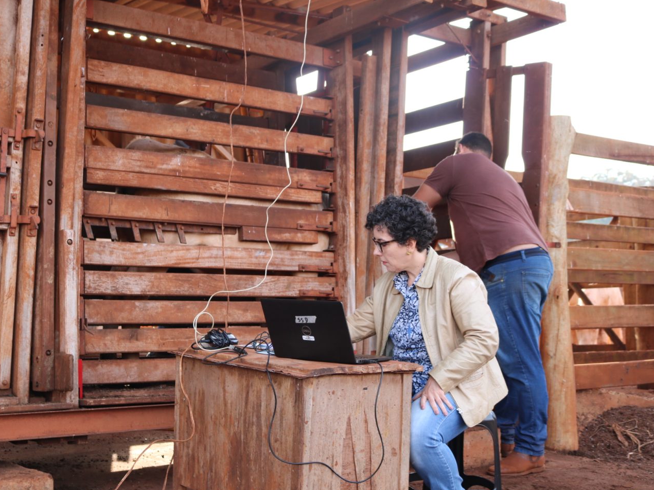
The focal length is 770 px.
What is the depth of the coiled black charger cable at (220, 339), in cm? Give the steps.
Opposite edges: (197, 343), (236, 337)
Actual size ≈ 20.5 cm
Size in the image = √((236 - 197)² + (343 - 337)²) = 39 px
Depth = focal length · actual size / size in the image = 770 · 20.5 / 39 = 404.7 cm
